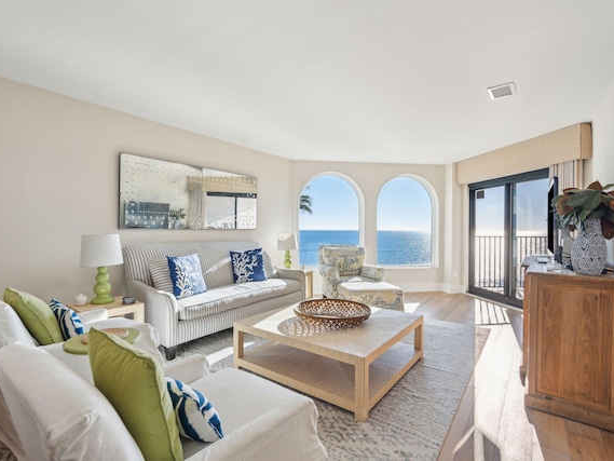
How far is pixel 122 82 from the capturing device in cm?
265

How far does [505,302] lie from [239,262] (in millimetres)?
3999

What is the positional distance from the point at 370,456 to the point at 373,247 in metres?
4.23

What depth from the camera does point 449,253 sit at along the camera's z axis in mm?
5777

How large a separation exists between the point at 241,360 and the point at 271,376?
0.32 meters

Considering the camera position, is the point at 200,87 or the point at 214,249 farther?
the point at 214,249

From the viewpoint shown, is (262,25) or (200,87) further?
(200,87)

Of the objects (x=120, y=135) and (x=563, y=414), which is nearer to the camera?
(x=563, y=414)

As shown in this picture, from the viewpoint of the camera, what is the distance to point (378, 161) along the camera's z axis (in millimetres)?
5677

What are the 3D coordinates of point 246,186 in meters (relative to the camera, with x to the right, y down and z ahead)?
(-0.89, -0.65, 4.66)

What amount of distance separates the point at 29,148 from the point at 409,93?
3329 mm

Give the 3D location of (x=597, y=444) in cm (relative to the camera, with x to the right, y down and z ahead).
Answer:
(157, 116, 179)

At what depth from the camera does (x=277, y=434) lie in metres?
1.02

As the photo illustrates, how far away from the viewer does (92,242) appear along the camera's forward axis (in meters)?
2.64

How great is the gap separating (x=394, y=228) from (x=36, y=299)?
19.6 feet

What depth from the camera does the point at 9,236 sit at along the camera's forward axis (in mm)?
2580

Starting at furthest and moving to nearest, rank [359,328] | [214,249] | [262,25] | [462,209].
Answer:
[462,209] → [214,249] → [359,328] → [262,25]

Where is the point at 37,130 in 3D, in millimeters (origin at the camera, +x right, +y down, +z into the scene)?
(-2349, -874, 2715)

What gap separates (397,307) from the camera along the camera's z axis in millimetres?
3805

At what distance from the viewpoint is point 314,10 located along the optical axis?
1797 millimetres

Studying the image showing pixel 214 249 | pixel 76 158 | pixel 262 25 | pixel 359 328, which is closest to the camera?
pixel 262 25

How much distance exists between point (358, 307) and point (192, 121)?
2706 mm

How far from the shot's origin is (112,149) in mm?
3240
